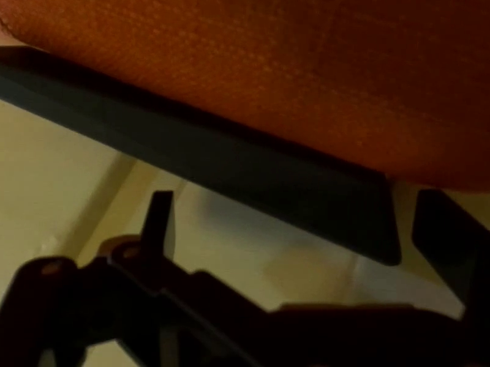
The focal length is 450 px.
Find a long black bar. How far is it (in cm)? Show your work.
Position in the image: (185, 141)
Edges: (172, 173), (199, 110)
Size in pixels = sqrt((199 - 172)^2 + (173 - 110)^2) = 69 px
True size: about 2.5 cm
Distance = focal length * true size / size in pixels = 450 * 2.5 / 69 = 16.3 cm
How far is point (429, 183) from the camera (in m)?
0.148
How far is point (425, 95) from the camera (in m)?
0.118
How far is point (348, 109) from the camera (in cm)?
13.1
